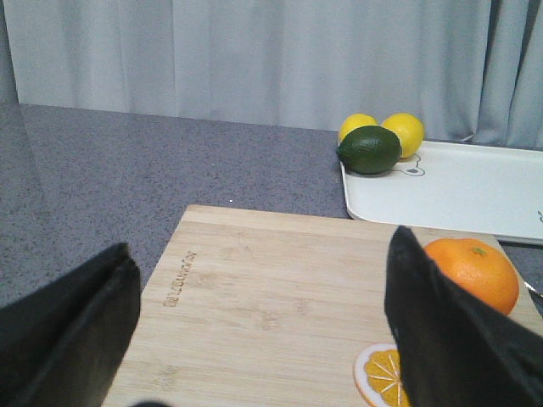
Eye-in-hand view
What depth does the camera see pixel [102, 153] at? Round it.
24 inches.
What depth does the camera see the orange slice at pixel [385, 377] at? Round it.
11 inches.
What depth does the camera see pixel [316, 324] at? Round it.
13 inches.
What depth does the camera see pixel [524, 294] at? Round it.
14 inches.
